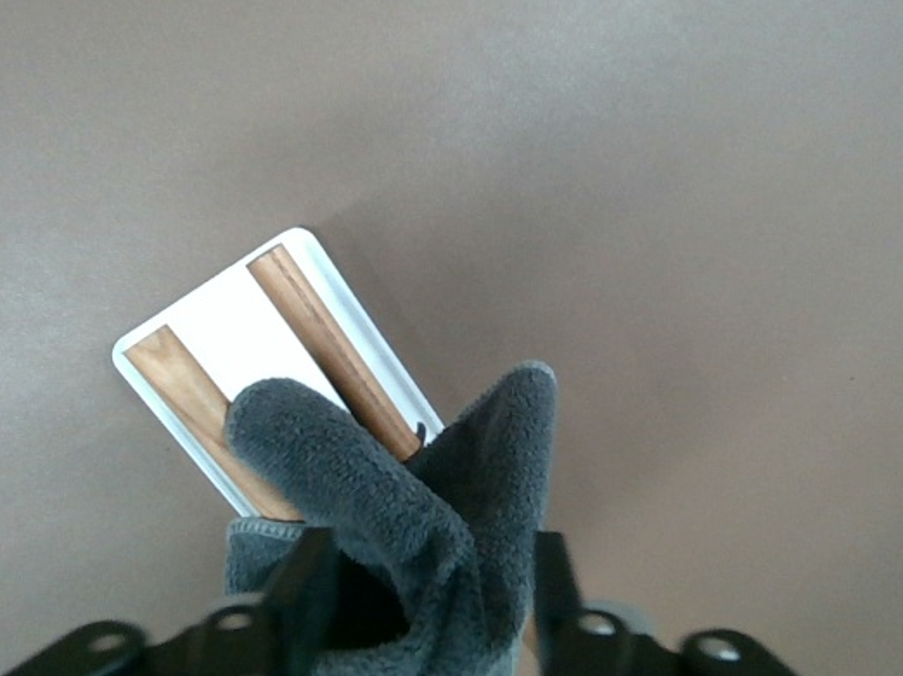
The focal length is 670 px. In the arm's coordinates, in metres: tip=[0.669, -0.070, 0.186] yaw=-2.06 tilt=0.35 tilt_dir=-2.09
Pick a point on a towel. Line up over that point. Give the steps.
Towel: at (433, 529)
Where the gripper would land: (433, 591)
Offset right in the picture ~ -0.002 m
Offset up in the picture ~ 0.019 m
Picture right, in the arm's axes = (cos(yaw), sin(yaw)) = (cos(-2.06), sin(-2.06)) = (-0.470, -0.883)
Picture up, in the arm's axes = (-sin(yaw), cos(yaw)) = (0.883, -0.470)
Move = offset right * picture right + offset up * picture up = -0.002 * (-0.470, -0.883) + 0.019 * (0.883, -0.470) = (0.018, -0.007) m
Goal = tip + move = (0.669, -0.070) + (0.018, -0.007) = (0.687, -0.077) m
Distance to move = sqrt(0.018**2 + (-0.007)**2) = 0.019 m
Lined up already (within 0.02 m)? 0.019 < 0.02, so yes
